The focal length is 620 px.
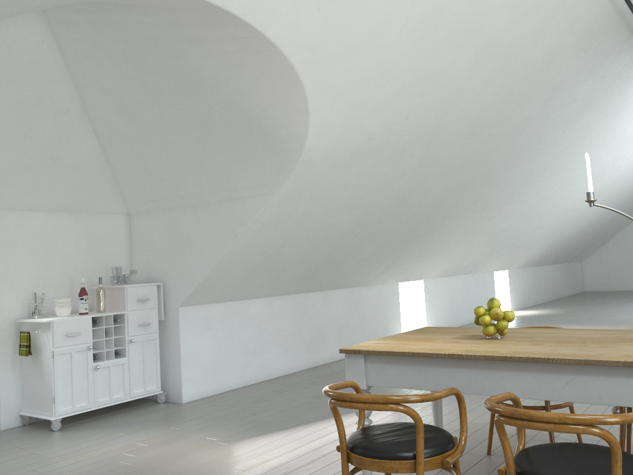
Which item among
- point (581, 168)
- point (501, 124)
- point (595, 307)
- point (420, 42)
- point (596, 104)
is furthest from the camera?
point (595, 307)

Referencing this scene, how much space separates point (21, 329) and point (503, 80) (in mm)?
4975

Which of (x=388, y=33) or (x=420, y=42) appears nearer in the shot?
(x=388, y=33)

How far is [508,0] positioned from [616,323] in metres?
7.34

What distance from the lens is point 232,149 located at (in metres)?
5.11

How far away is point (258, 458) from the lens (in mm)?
4071

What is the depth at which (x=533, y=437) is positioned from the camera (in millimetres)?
4230

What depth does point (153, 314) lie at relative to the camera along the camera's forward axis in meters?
5.94

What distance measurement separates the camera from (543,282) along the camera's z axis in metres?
15.5

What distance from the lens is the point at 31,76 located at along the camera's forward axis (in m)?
4.59

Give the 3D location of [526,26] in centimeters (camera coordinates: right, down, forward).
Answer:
(181, -182, 530)

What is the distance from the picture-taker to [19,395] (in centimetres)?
536

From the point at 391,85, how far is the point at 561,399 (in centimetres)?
296

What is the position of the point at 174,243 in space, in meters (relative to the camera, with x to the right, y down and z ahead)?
(-1.38, 0.05, 5.98)

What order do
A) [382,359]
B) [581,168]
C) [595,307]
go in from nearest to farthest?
[382,359], [581,168], [595,307]

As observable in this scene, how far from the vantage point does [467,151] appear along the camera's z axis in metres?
6.84

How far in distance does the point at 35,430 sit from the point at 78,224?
189 cm

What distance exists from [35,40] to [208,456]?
3.18m

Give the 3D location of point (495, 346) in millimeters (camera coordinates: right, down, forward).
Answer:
(859, 523, 2989)

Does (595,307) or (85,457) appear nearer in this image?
(85,457)

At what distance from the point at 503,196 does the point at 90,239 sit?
5.74m

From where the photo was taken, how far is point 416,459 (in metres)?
2.44

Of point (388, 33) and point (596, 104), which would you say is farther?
point (596, 104)
